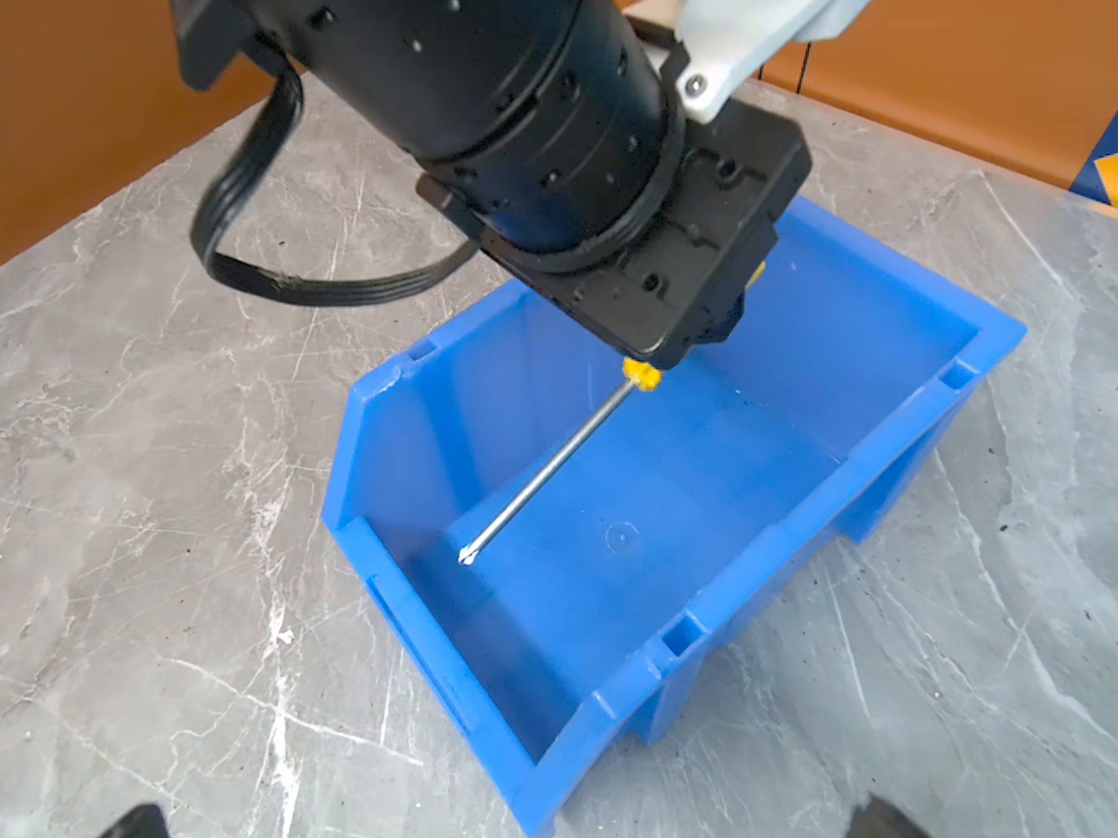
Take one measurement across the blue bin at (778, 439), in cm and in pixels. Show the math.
Physical size ~ 24.3 cm
Edges: (411, 654), (851, 227)
Size in the image = sqrt((851 - 411)**2 + (654 - 227)**2) = 613 px
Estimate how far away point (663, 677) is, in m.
0.198
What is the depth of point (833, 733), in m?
0.287
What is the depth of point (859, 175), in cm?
46.8
